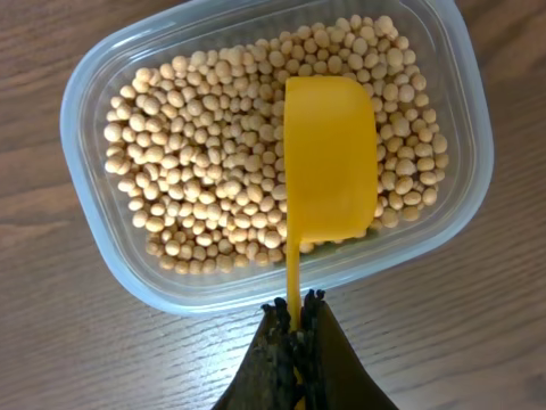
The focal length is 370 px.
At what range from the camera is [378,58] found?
6.20 inches

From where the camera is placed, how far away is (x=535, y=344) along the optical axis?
222 millimetres

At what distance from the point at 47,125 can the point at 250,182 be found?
13.4 cm

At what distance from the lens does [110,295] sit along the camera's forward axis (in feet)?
0.740

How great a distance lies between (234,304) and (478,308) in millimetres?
159

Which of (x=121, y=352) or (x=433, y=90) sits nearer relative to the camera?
(x=433, y=90)

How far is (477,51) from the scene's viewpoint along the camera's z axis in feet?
0.669

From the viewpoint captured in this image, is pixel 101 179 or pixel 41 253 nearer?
pixel 101 179

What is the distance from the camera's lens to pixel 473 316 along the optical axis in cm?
22.1

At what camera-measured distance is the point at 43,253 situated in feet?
0.733

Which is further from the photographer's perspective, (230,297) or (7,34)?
(7,34)

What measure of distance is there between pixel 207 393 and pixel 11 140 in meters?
0.190

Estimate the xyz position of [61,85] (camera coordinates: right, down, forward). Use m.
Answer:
(-0.119, -0.067, 0.212)

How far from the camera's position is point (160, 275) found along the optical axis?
15.4 cm

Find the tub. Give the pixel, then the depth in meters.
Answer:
(114,216), 0.150 meters

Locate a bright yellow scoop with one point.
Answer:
[328,154]

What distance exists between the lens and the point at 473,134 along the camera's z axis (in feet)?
0.452

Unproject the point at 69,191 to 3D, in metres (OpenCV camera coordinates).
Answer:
(-0.118, -0.008, 0.219)

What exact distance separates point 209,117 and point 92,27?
0.105m
